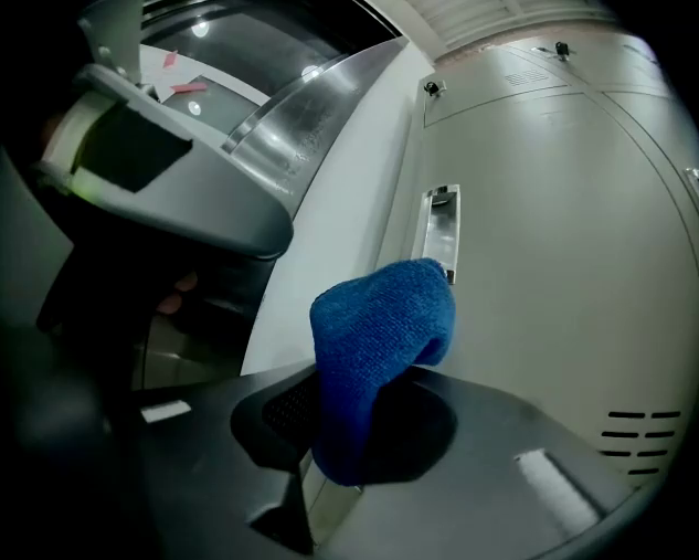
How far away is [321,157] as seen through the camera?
155 mm

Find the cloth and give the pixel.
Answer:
(378, 330)

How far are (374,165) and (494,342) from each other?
293mm

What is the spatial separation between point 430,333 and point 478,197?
0.139m

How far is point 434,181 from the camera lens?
16.4cm

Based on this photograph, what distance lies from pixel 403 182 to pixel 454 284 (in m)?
0.163

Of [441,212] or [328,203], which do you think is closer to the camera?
[441,212]

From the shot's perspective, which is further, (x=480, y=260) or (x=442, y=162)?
(x=442, y=162)

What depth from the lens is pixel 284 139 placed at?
127 mm

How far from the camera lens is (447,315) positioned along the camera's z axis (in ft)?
0.221

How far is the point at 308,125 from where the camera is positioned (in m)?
0.140

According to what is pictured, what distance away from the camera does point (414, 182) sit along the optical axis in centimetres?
18.8

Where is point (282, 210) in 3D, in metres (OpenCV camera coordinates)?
(-0.027, -0.028, 0.061)

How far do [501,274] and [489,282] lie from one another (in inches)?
0.40

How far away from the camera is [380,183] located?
0.255 meters

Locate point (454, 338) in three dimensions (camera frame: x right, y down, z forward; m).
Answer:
(0.073, 0.041, 0.102)

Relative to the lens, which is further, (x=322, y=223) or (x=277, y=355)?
(x=322, y=223)

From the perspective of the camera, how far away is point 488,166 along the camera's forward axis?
11.6cm
